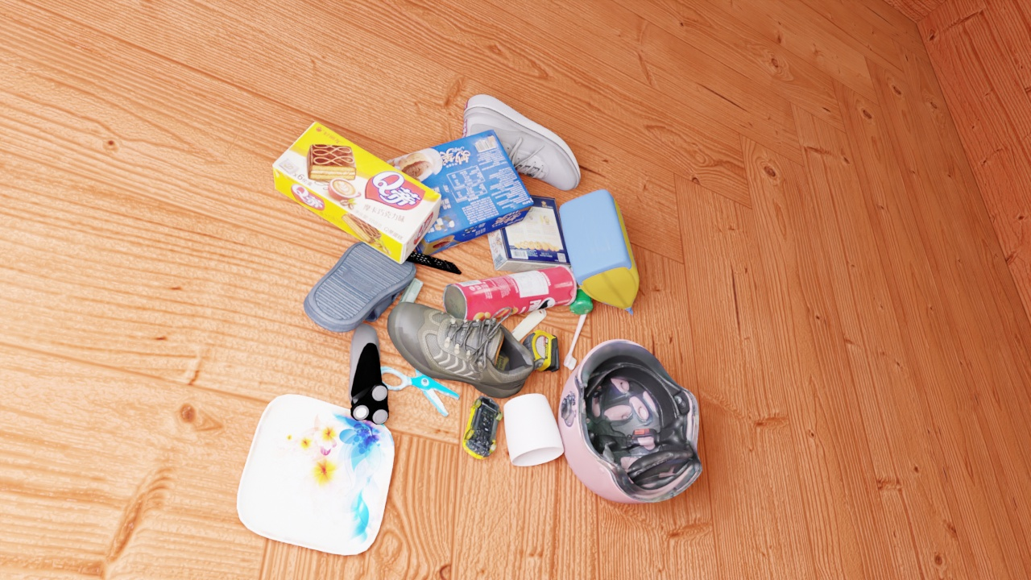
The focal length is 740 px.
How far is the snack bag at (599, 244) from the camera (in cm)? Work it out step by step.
Opposite edges: (596, 190), (630, 313)
Real size across the line of sight: about 22.8 cm
Size in pixels = sqrt((630 - 596)^2 + (313 - 190)^2) = 128 px
Distance = focal length * real size / size in pixels = 740 * 22.8 / 128 = 131.8 cm
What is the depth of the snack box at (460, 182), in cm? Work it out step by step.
Opposite edges: (420, 242), (532, 203)
Real size across the line of sight: about 19.8 cm
Size in pixels = sqrt((532 - 420)^2 + (242 - 203)^2) = 119 px
Distance = focal length * real size / size in pixels = 740 * 19.8 / 119 = 123.1 cm
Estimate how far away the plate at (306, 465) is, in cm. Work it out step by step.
Opposite edges: (246, 458), (387, 493)
Real size across the line of sight: about 18.8 cm
Size in pixels = sqrt((387 - 246)^2 + (493 - 458)^2) = 145 px
Distance = focal length * real size / size in pixels = 740 * 18.8 / 145 = 95.9 cm
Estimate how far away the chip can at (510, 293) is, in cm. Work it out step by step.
Opposite edges: (444, 307), (576, 285)
Real size across the line of sight: about 22.2 cm
Size in pixels = sqrt((576 - 444)^2 + (307 - 285)^2) = 134 px
Distance = focal length * real size / size in pixels = 740 * 22.2 / 134 = 122.6 cm
